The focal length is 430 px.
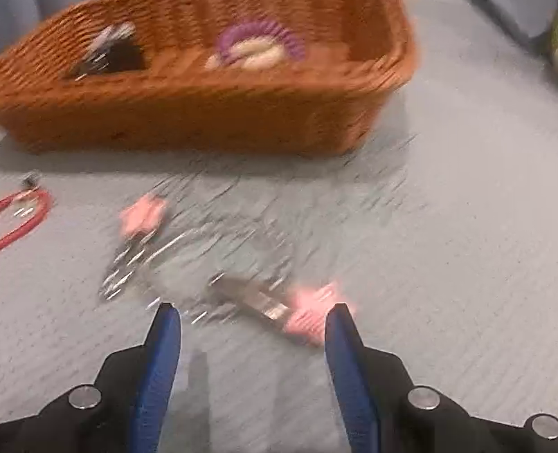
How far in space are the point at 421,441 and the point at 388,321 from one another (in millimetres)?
90

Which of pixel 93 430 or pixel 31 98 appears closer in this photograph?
pixel 93 430

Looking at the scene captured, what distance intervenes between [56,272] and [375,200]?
0.160 metres

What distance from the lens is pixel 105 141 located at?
0.800 ft

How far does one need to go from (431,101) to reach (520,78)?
0.397 ft

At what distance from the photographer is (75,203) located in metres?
0.221

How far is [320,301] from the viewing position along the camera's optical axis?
0.495 ft

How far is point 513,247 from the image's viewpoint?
0.182 metres

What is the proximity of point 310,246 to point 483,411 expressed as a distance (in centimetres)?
10.1

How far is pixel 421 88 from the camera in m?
0.290

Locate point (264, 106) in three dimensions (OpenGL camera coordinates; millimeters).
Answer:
(-6, 55, -189)

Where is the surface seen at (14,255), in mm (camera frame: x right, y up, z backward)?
(-141, -17, -197)

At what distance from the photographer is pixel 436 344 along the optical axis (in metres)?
0.150

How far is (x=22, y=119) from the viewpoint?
0.222m

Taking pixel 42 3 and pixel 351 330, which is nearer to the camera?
pixel 351 330

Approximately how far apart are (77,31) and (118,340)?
1.015 ft

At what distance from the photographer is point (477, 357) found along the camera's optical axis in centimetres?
14.5

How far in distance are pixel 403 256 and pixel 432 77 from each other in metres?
0.188

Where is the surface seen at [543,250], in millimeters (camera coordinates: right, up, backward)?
(130, -13, -180)

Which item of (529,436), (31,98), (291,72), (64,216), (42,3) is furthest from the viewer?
(42,3)

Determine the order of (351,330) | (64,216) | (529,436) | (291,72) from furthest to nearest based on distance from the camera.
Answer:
(64,216) → (291,72) → (351,330) → (529,436)

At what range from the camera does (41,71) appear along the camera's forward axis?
291mm

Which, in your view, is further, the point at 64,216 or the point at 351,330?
the point at 64,216
